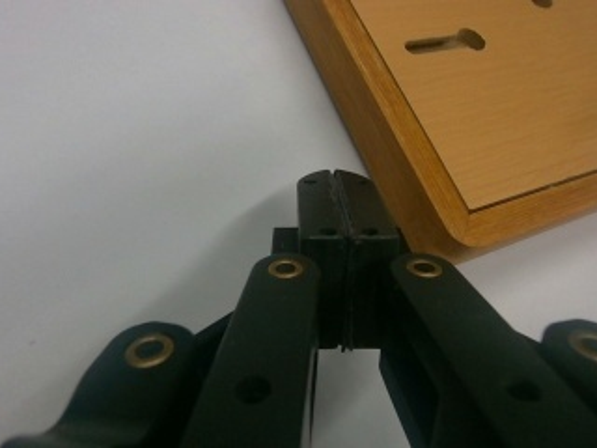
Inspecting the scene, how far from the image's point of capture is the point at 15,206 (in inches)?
5.06

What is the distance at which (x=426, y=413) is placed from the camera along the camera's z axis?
0.067m

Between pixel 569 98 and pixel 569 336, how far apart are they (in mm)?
160

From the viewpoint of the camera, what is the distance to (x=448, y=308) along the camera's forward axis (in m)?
0.066

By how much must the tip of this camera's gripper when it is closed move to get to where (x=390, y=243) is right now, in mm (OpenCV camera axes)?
(12, 9, -25)

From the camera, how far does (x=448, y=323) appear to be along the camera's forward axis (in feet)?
0.206

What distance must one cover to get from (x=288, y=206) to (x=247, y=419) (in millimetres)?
105

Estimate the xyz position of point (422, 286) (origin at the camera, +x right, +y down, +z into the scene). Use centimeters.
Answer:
(2.2, 1.1, 7.2)

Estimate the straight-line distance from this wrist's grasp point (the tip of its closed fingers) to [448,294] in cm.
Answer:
4.6

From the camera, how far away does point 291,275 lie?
76 mm

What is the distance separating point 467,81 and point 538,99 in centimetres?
3.5

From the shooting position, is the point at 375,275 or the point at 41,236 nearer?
the point at 375,275

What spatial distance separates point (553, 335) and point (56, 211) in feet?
0.451

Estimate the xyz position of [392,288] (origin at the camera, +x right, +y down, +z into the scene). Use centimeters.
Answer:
(1.8, 1.2, 7.6)

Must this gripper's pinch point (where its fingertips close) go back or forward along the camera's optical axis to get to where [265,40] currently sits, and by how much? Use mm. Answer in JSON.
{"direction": "forward", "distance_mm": 72}

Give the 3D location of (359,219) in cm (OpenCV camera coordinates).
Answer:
(1.3, -0.1, 9.0)

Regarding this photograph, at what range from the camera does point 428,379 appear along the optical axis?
0.065 metres

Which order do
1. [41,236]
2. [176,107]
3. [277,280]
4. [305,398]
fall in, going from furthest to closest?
[176,107]
[41,236]
[277,280]
[305,398]

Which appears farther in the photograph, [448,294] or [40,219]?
[40,219]

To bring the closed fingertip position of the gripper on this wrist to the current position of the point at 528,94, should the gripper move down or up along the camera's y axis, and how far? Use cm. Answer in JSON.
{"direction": "up", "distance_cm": 5.2}

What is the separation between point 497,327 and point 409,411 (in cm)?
2.4

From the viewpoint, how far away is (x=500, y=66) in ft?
0.581

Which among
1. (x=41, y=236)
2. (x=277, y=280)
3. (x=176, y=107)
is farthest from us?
(x=176, y=107)

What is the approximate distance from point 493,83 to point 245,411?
173 mm

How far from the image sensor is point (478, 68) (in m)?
0.173

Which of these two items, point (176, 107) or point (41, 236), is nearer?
point (41, 236)

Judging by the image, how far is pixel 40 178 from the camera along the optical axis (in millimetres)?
134
